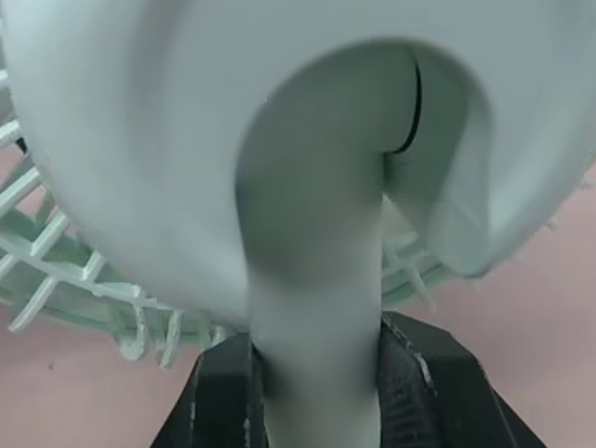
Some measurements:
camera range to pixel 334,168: 66 mm.
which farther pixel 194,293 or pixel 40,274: Pixel 40,274.
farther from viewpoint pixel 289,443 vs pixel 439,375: Pixel 289,443.
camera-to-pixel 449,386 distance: 71 mm.
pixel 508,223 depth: 64 mm.
